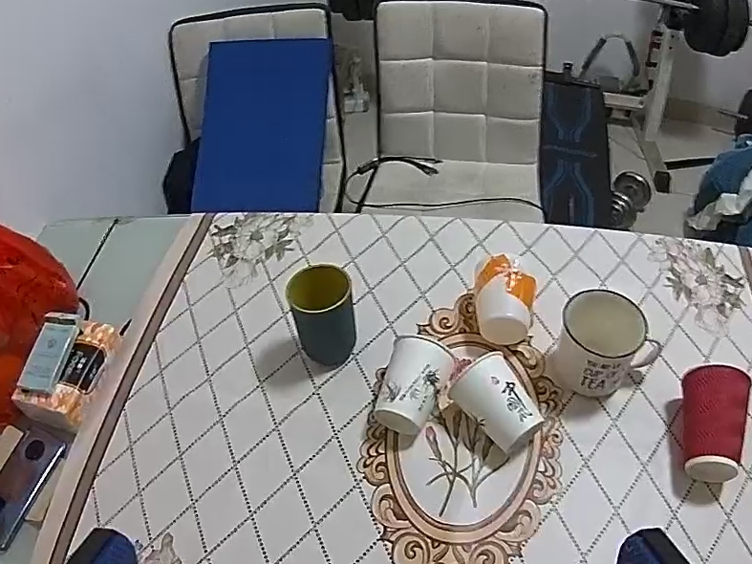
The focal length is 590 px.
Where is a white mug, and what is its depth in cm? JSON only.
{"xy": [601, 339], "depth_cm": 57.9}
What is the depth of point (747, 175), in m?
1.48
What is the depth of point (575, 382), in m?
0.62
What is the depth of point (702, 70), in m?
2.05
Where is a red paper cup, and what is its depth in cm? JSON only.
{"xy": [714, 421], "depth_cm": 53.2}
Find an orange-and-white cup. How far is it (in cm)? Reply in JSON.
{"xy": [504, 298], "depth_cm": 64.4}
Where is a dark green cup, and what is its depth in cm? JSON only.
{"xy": [321, 314], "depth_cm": 60.1}
